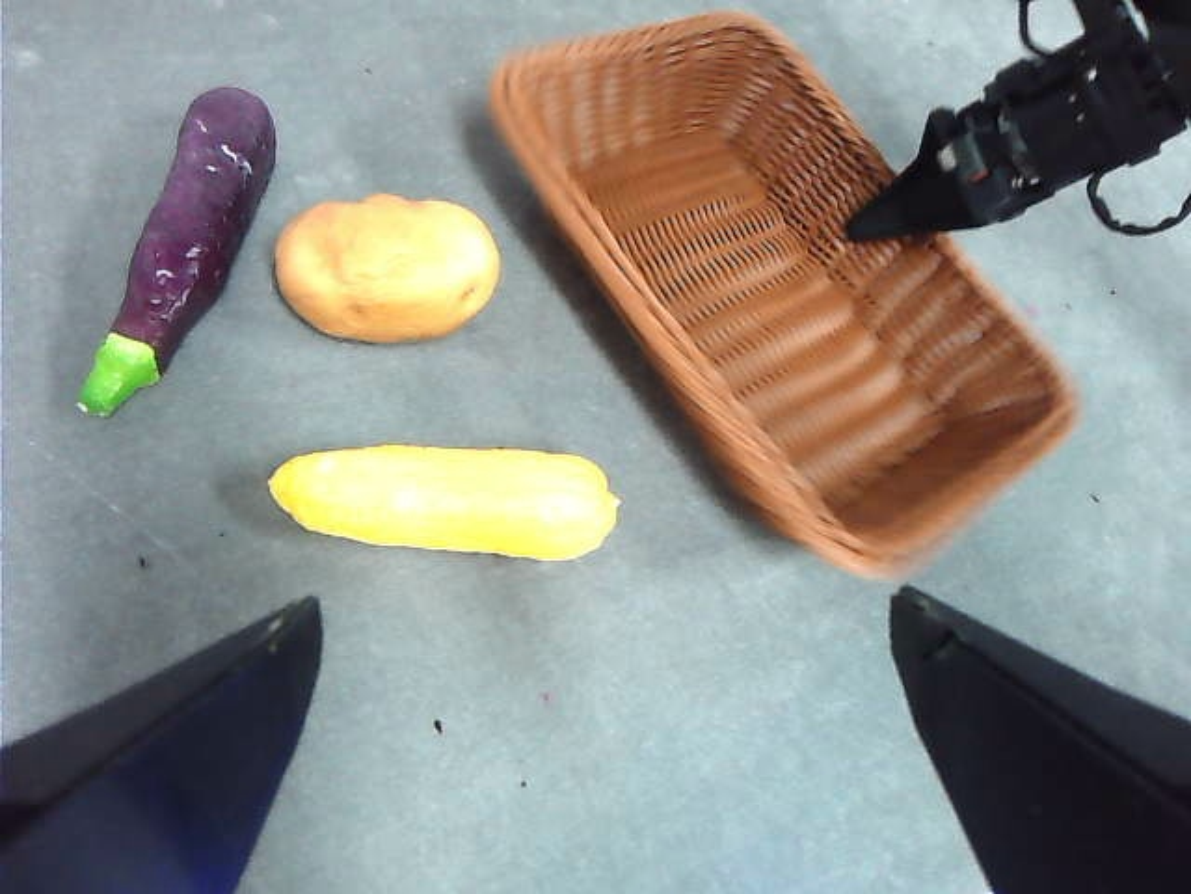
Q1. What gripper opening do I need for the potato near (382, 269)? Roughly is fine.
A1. 0.06m

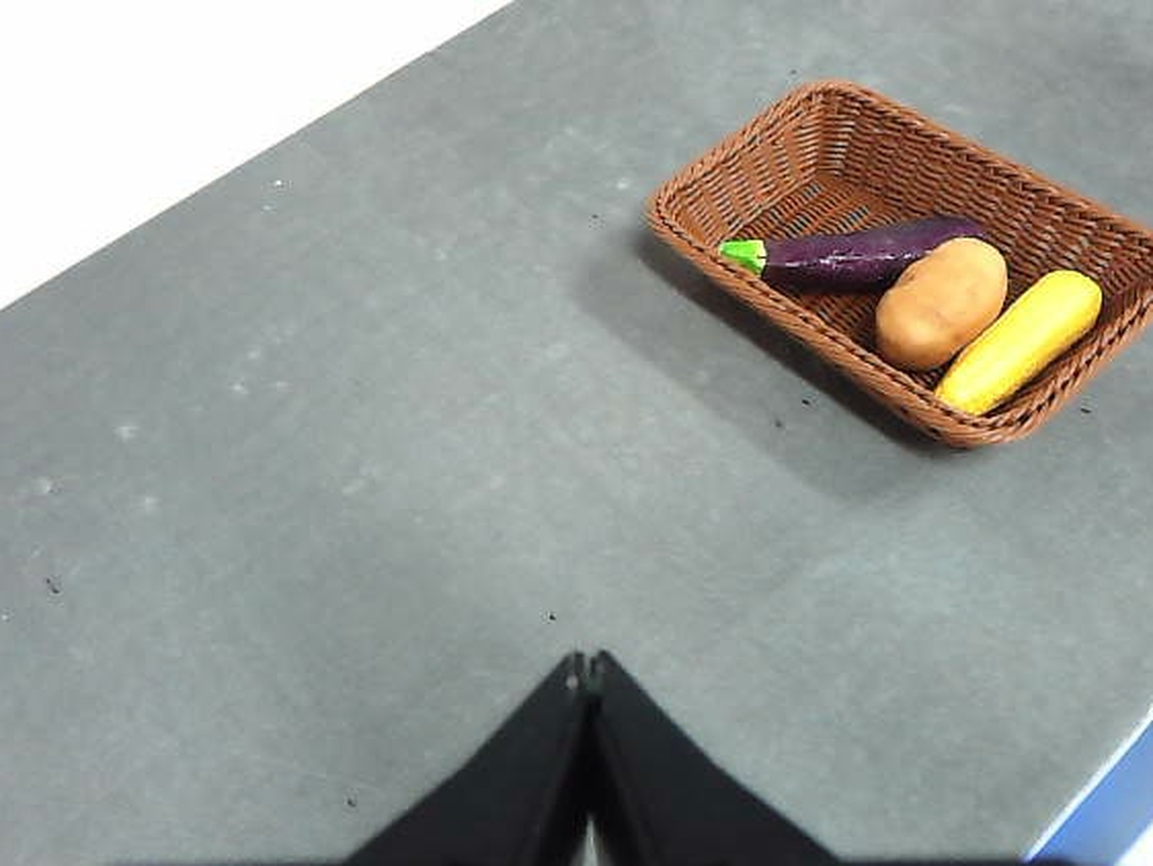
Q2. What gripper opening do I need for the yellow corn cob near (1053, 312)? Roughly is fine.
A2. 0.04m

